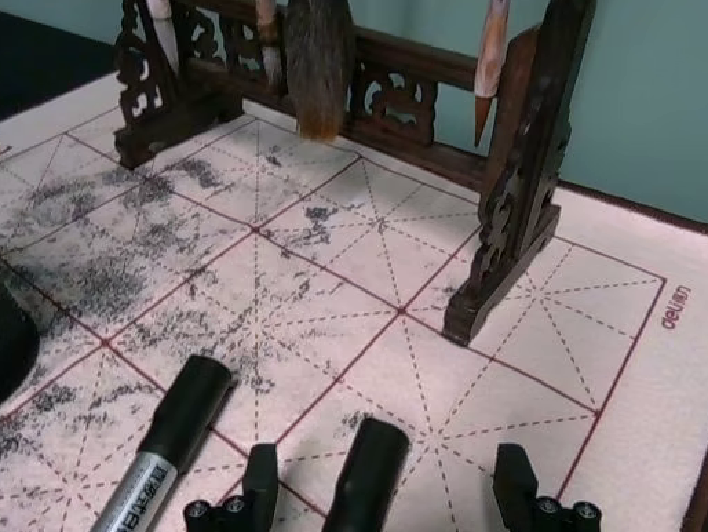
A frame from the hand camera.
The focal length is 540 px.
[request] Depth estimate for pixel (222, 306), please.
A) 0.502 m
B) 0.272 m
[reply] B
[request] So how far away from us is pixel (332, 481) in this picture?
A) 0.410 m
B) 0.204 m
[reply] B
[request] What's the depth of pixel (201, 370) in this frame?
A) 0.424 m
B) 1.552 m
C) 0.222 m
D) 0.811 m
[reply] C
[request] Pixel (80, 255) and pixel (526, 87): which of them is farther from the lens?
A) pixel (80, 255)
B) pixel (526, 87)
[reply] A
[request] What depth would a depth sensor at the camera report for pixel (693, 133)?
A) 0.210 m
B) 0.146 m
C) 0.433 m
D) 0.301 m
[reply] D
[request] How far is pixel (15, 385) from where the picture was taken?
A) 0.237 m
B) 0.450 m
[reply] A
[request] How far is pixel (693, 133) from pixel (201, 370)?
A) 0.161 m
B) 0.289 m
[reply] B
